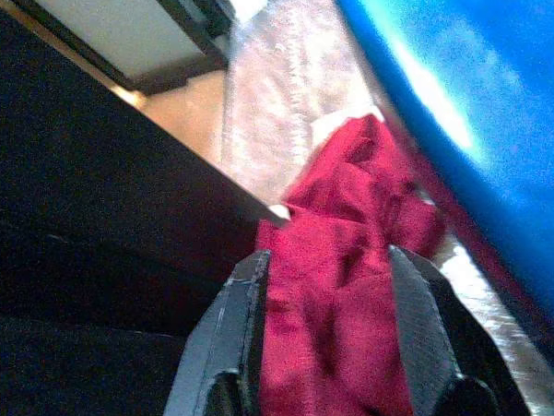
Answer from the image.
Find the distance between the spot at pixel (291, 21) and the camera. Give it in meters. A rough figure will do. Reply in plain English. The scene depth at the spot at pixel (291, 21) is 0.85 m.
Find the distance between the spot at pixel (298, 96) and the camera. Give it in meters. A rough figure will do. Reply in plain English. The scene depth at the spot at pixel (298, 96) is 0.74 m.
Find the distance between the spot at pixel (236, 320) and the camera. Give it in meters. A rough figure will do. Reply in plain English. The scene depth at the spot at pixel (236, 320) is 0.08 m.
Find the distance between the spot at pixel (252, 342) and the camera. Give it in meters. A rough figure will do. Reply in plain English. The scene depth at the spot at pixel (252, 342) is 0.07 m.
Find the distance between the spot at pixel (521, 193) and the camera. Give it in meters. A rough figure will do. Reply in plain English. The scene depth at the spot at pixel (521, 193) is 0.07 m.
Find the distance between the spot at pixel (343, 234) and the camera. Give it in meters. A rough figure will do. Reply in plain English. The scene depth at the spot at pixel (343, 234) is 0.26 m.
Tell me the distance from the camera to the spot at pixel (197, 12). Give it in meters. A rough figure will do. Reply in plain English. The camera sees the spot at pixel (197, 12) at a depth of 0.85 m.
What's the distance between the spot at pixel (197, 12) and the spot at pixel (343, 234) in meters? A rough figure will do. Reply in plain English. The distance separating the spot at pixel (197, 12) and the spot at pixel (343, 234) is roughly 0.78 m.
